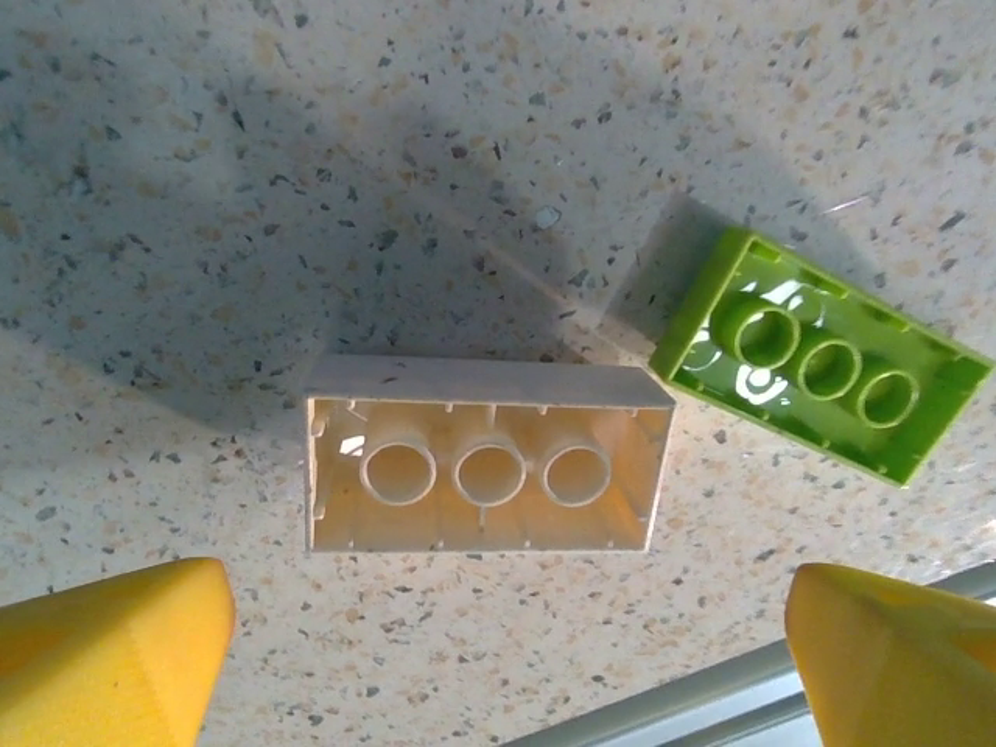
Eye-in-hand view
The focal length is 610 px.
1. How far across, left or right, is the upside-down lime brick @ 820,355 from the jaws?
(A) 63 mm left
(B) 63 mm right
B
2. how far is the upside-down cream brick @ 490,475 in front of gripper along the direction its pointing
25 mm
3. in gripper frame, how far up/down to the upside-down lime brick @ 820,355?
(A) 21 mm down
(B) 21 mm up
B
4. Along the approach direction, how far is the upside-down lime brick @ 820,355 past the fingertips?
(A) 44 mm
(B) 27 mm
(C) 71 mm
A
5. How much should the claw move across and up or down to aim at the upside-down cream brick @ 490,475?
3 mm left; 4 mm up
